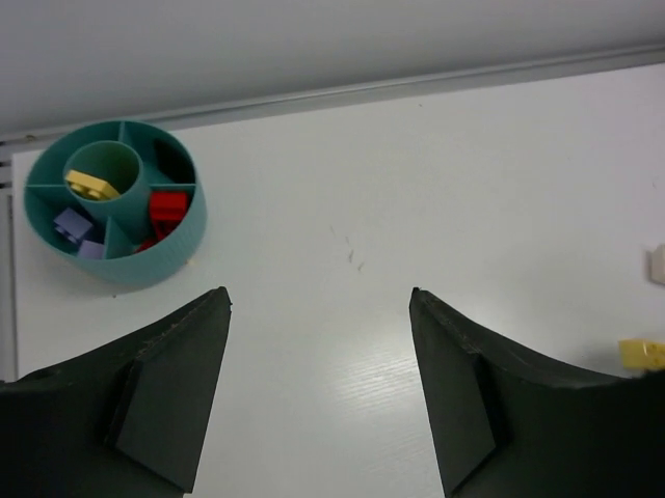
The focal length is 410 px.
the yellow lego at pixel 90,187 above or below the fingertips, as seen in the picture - above
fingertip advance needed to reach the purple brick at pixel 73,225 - 0.184 m
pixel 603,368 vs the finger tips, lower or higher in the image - lower
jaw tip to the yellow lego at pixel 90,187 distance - 0.282 m
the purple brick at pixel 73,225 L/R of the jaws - left
